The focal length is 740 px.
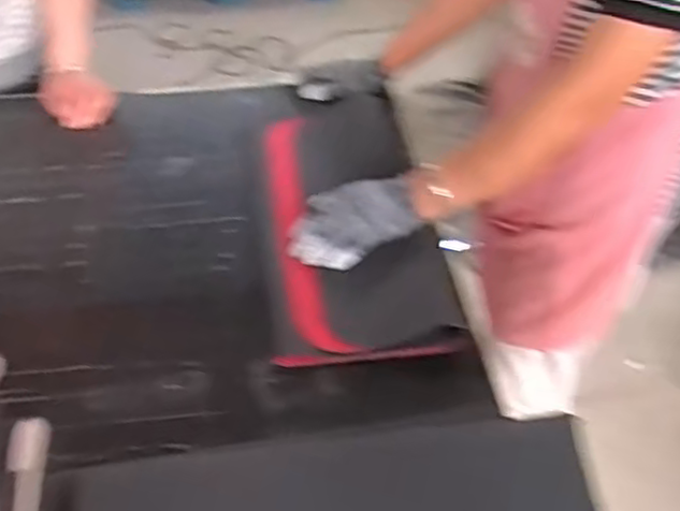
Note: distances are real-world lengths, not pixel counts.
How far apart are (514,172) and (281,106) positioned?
0.467 meters

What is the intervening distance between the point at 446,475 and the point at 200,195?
54.1 centimetres

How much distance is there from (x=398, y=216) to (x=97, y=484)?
483 millimetres

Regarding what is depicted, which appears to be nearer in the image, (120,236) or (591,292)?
(120,236)

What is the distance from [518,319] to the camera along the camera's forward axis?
1.183 m

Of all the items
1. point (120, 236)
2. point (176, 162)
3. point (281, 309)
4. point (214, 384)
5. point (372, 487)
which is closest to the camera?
point (372, 487)

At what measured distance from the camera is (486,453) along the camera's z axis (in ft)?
2.197

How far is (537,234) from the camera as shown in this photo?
3.713 feet

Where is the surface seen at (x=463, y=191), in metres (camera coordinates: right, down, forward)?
(0.153, -0.079, 0.924)

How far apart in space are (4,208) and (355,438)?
625 millimetres

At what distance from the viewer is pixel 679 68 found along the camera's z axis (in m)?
0.926

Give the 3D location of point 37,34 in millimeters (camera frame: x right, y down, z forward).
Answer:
(-510, -371, 1232)

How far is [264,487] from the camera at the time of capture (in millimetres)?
708

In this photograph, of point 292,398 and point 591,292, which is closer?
point 292,398

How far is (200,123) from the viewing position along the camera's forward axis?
115.4cm

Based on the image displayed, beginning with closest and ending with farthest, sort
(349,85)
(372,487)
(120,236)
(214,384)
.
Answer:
(372,487) → (214,384) → (120,236) → (349,85)

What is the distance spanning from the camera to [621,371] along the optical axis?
5.996 ft

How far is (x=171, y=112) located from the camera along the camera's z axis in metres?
1.165

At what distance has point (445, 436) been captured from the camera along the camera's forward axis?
695mm

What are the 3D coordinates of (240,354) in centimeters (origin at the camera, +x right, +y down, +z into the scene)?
(-10.9, 10.9, 79.5)

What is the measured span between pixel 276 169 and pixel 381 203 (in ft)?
0.649

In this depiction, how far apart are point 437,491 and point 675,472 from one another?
1208mm

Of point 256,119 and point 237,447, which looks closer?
point 237,447
